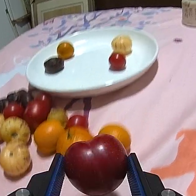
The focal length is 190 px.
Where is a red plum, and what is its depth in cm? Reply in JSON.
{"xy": [95, 163], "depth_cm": 10.4}
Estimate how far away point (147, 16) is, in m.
0.573
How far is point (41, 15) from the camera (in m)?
1.532
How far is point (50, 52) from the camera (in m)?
0.416
